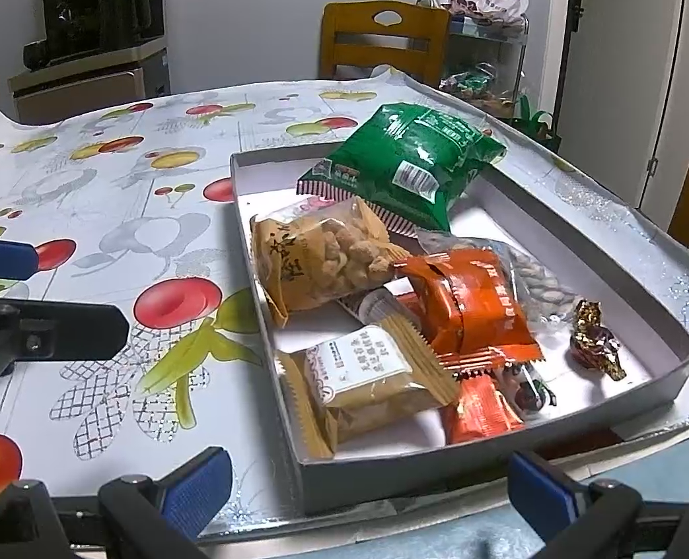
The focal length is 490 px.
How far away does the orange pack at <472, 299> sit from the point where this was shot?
0.208 m
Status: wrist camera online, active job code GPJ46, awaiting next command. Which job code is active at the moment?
GPJ46
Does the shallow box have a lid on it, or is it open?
It is open, with no lid on top.
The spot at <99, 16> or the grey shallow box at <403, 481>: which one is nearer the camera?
the grey shallow box
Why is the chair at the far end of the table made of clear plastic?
It isn't clear plastic; it looks like a brown wooden chair.
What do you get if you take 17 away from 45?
28
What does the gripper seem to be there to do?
Probably picking up or sorting packaged snacks
